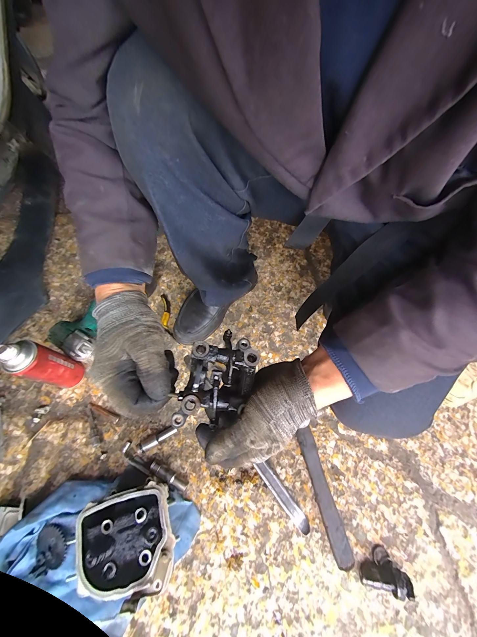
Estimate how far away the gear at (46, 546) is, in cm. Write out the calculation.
Edges: (54, 523), (45, 574)
Physical size ≈ 8.5 cm
Size in pixels = √((54 - 45)² + (574 - 523)²) = 52 px
Focal length ≈ 240 px
Depth = focal length · physical size / size in pixels = 240 · 8.5 / 52 = 39.2 cm
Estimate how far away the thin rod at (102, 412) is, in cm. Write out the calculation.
Edges: (89, 403), (119, 420)
Physical size ≈ 7.1 cm
Size in pixels = √((119 - 89)² + (420 - 403)²) = 34 px
Depth = focal length · physical size / size in pixels = 240 · 7.1 / 34 = 50.1 cm
